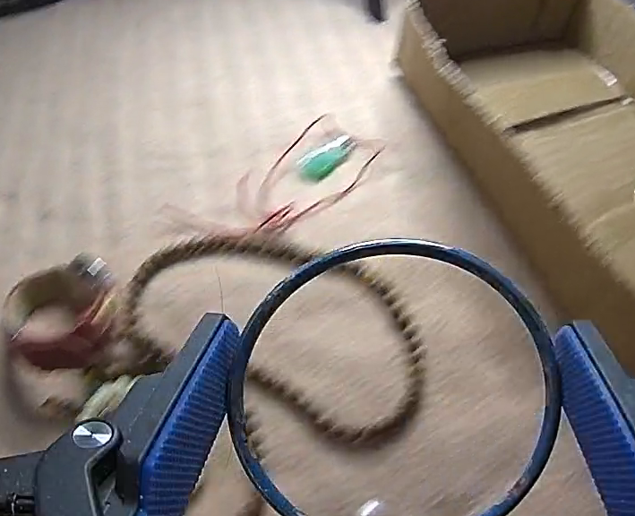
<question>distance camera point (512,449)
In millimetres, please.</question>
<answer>225 millimetres</answer>
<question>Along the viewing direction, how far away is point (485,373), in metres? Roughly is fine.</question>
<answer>0.25 metres</answer>
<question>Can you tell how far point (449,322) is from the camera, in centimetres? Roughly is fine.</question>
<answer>26 centimetres</answer>
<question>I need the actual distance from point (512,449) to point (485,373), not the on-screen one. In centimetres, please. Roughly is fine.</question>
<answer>4 centimetres</answer>
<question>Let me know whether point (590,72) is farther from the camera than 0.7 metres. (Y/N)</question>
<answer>N</answer>
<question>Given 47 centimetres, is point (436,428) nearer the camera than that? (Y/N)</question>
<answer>Y</answer>
